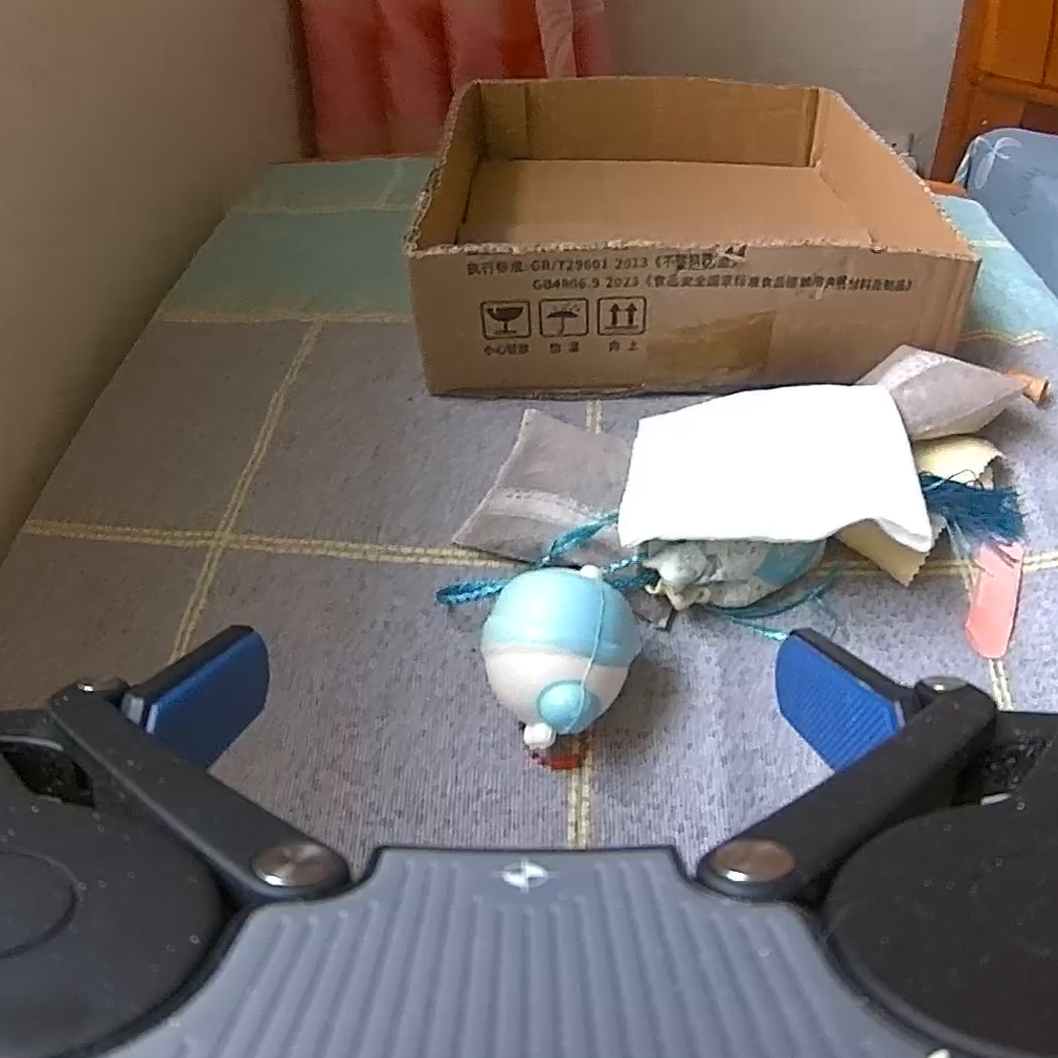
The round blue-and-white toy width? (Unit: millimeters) Roughly 48mm
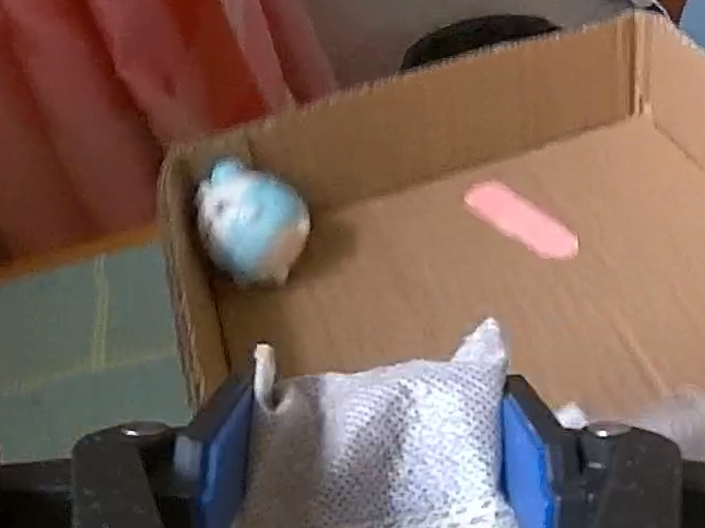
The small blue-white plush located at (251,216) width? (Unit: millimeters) Roughly 53mm
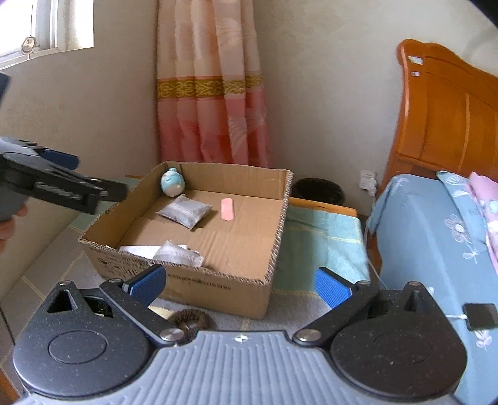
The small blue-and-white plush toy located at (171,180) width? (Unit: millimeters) Roughly 47mm
